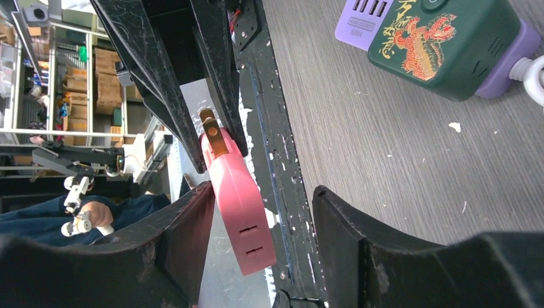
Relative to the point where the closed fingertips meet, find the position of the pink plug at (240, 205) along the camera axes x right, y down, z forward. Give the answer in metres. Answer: (-0.007, 0.000, -0.047)
